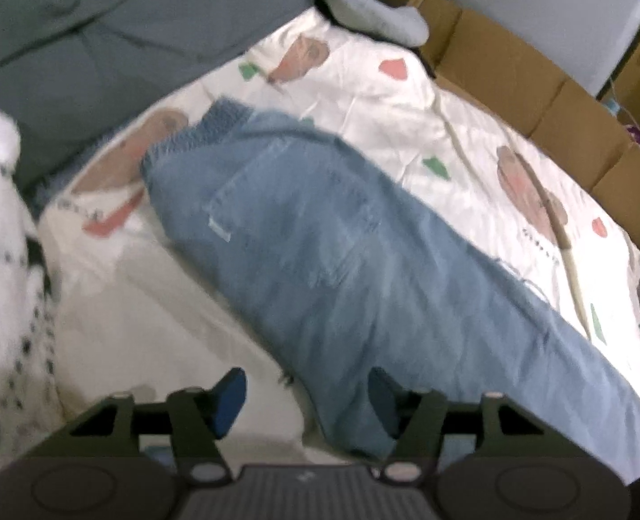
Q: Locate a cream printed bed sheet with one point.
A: (399,98)
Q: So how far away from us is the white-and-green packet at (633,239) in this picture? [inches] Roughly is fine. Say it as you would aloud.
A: not found
